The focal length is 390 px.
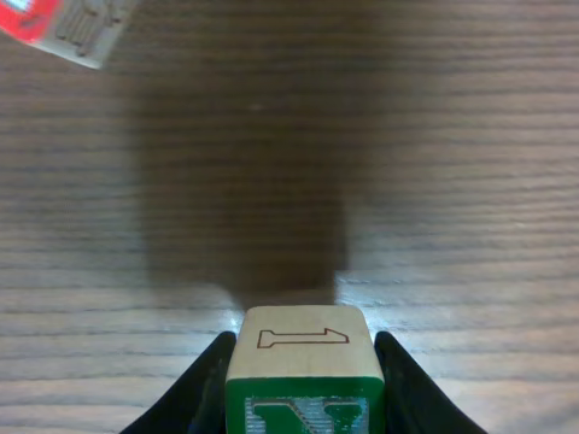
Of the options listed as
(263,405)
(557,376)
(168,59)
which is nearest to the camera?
(263,405)

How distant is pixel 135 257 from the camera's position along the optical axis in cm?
11.2

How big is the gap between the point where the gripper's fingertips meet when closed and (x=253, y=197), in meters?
0.044

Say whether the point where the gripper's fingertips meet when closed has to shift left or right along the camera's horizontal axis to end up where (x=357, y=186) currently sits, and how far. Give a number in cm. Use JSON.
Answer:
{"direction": "right", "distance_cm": 1.8}

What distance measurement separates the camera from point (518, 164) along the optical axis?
0.113m

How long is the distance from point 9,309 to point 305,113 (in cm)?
10.1

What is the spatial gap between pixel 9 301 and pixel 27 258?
1.4cm

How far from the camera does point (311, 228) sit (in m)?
0.113

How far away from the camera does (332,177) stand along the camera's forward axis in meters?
0.111

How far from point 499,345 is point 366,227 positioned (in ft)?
0.203

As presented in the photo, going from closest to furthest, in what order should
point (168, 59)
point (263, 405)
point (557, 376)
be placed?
point (263, 405) → point (168, 59) → point (557, 376)

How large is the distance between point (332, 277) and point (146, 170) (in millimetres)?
61

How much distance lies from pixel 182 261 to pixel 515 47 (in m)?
0.111

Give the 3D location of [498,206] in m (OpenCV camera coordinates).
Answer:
(0.063, -0.003, 0.116)

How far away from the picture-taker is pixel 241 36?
0.102 m

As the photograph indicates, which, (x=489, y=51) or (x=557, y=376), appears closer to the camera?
(x=489, y=51)

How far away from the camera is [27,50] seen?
0.099 meters

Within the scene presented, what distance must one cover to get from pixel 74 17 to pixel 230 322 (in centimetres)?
8.5

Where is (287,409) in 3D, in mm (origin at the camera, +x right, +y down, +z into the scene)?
(0, 35, 71)

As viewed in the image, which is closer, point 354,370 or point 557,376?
point 354,370

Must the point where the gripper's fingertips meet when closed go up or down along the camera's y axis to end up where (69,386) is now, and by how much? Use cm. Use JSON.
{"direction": "down", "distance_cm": 1.7}

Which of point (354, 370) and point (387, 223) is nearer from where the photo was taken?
point (354, 370)

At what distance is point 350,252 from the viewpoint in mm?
116

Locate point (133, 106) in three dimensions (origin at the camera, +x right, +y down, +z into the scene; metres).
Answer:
(-0.041, -0.029, 0.103)

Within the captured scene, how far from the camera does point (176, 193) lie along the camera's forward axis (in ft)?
0.357

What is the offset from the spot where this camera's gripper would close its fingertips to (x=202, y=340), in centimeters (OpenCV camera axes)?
(-2.8, 0.3, 2.3)

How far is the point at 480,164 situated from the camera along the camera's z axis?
0.369 ft
